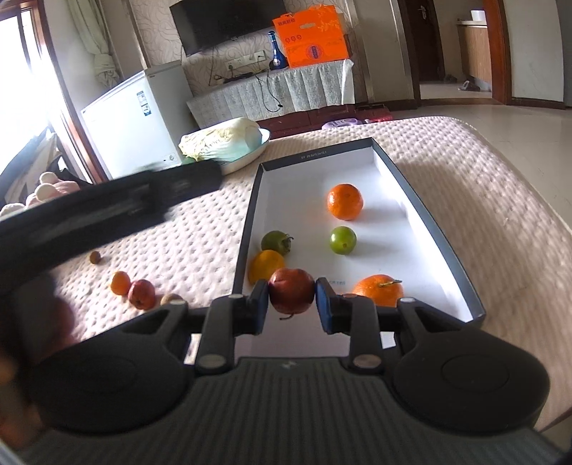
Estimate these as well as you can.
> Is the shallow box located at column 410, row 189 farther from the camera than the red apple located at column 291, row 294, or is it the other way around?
The shallow box.
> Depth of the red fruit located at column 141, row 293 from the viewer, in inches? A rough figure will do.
Approx. 10 inches.
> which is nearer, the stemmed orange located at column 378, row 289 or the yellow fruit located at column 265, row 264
The stemmed orange.
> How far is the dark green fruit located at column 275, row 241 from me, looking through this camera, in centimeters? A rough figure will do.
Approx. 27 centimeters.
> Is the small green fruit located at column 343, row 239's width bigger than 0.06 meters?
Nope.
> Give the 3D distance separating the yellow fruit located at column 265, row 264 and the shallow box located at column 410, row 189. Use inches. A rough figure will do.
Approx. 6 inches.
